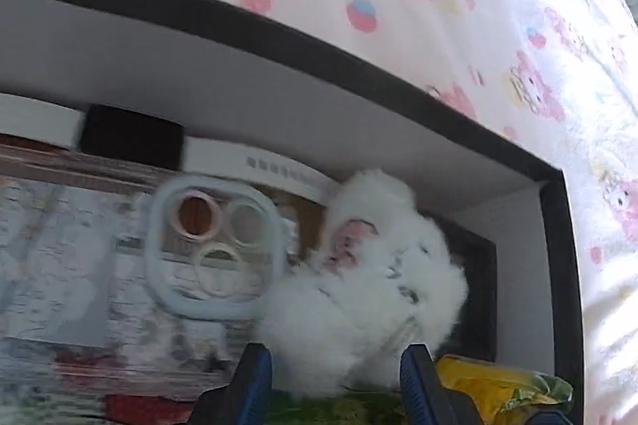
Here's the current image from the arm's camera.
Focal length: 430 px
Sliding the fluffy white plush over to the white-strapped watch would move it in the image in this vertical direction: up.
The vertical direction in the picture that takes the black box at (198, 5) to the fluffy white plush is down.
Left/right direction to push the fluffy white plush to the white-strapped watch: left.
